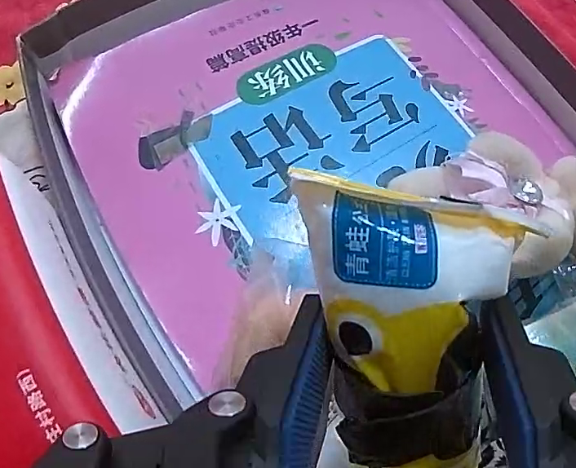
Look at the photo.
Distance of the spot at pixel 392,302 from the lens, in millimeters?
Answer: 98mm
How far into the scene is the spot at pixel 334,50, counting from the camera, in millimeters?
Answer: 233mm
Who is nearer to the camera, the spot at pixel 381,89 or the spot at pixel 545,413?
Answer: the spot at pixel 545,413
What is the depth value of the spot at pixel 464,237, in millimeters?
Answer: 96mm
